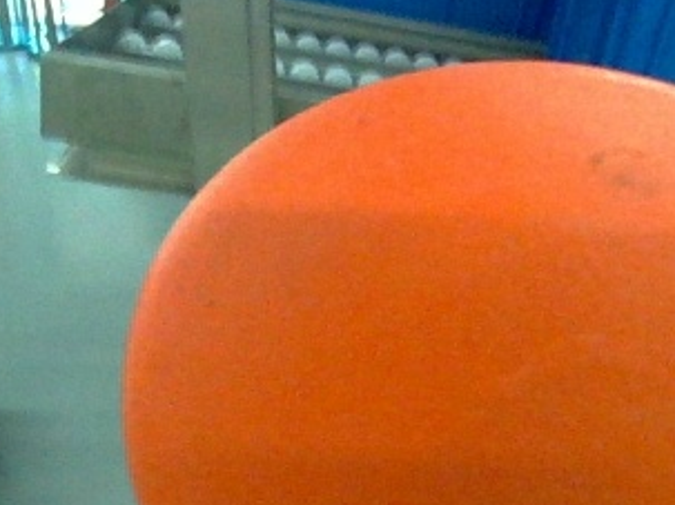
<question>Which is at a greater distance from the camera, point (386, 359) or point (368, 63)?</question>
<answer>point (368, 63)</answer>
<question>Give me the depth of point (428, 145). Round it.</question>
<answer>approx. 7 centimetres</answer>
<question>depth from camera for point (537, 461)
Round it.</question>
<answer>approx. 6 centimetres</answer>
